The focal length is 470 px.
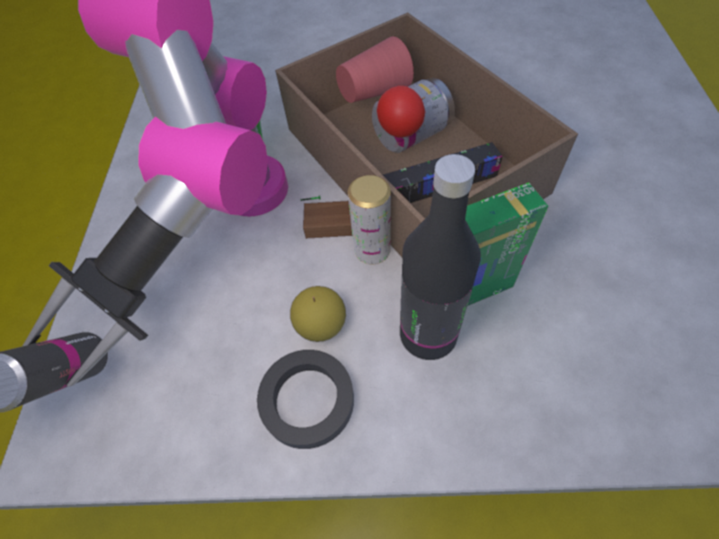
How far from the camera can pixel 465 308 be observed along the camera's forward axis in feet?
1.67

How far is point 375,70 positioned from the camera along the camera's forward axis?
0.72 metres

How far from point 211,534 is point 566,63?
1.25 metres

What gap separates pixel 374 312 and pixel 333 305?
80mm

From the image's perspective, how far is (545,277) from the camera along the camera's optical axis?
652mm

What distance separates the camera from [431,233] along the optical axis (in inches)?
16.33

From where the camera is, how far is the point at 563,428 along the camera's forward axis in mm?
544

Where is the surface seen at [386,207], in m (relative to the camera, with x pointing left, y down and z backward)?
(-0.034, -0.076, -0.584)

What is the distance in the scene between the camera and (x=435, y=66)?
0.81m

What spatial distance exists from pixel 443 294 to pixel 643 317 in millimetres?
331

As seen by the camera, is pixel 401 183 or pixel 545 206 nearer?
pixel 545 206

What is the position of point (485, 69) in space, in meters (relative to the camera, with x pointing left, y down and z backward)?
(-0.191, -0.303, -0.713)

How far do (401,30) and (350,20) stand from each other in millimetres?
253

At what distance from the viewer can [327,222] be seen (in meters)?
0.69

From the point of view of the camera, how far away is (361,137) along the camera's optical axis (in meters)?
0.82

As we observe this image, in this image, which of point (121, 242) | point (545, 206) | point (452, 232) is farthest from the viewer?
point (545, 206)

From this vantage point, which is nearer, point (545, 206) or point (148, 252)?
point (148, 252)

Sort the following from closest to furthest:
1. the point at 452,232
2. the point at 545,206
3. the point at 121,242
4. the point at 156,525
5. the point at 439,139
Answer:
1. the point at 452,232
2. the point at 121,242
3. the point at 545,206
4. the point at 439,139
5. the point at 156,525

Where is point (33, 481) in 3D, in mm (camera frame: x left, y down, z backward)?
(377, 245, -545)

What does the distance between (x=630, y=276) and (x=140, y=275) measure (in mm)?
614

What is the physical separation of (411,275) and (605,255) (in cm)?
36.6

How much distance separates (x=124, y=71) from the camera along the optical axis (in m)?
2.05

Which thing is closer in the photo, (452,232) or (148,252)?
(452,232)
